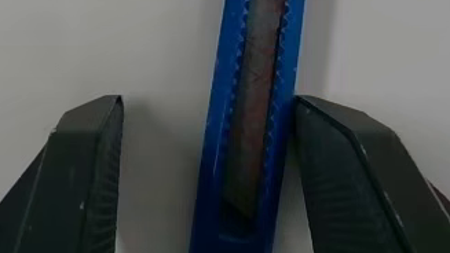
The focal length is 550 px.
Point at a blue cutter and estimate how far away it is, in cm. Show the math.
Pixel: (264, 41)
Endpoints: (221, 27), (300, 38)
Size in the image = √((300 − 221)² + (38 − 27)²) = 80 px
Actual size ≈ 1.4 cm
Depth = focal length × actual size ÷ size in the image = 550 × 1.4 ÷ 80 = 9.6 cm
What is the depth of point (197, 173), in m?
0.10
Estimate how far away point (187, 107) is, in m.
0.10
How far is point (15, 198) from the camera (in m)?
0.07
